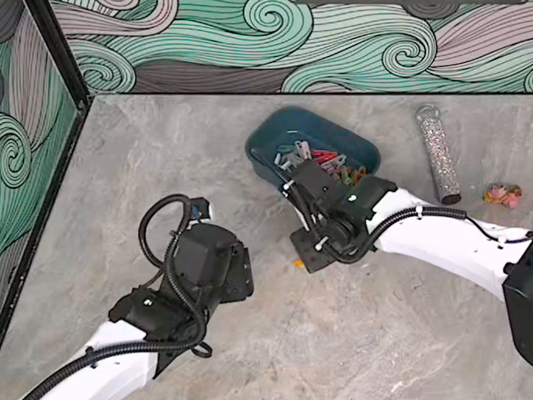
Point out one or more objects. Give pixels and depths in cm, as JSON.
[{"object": "pink strawberry bear toy", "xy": [510, 195], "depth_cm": 102.3}, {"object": "teal storage box", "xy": [272, 129], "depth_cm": 110.4}, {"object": "rhinestone silver microphone", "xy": [428, 115], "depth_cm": 114.4}]
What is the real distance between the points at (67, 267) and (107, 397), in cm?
51.2
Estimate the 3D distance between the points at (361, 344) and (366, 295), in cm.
8.3
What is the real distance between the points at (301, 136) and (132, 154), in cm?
34.4
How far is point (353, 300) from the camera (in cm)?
93.2
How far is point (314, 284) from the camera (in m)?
0.950
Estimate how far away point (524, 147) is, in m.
1.149
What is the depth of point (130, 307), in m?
0.594
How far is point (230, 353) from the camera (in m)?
0.877
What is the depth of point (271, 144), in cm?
113.0
